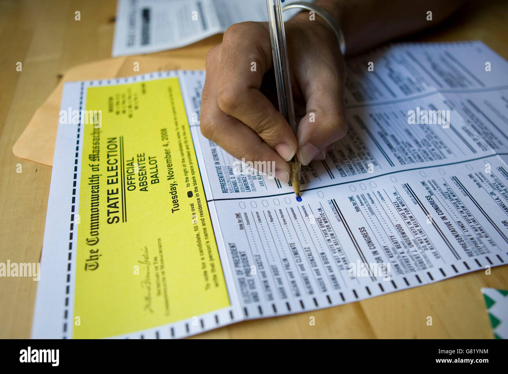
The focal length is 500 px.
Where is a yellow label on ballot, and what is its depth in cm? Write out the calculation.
Pixel: (142, 216)
Opposite edges: (138, 84), (144, 328)
Apparent span = √((144 - 138)² + (328 - 84)²) = 244 px
Physical span ≈ 15.8 cm
Distance from the camera = focal length · physical span / apparent span = 500 · 15.8 / 244 = 32.4 cm
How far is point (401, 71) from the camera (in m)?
0.456
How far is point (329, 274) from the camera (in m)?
0.305
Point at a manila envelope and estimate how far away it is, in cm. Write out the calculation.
Pixel: (97, 69)
Opposite edges: (12, 147), (203, 59)
Apparent span = √((203 - 12)² + (147 - 59)²) = 210 px
Physical span ≈ 17.2 cm
Distance from the camera = focal length · physical span / apparent span = 500 · 17.2 / 210 = 41.0 cm
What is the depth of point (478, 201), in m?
0.345
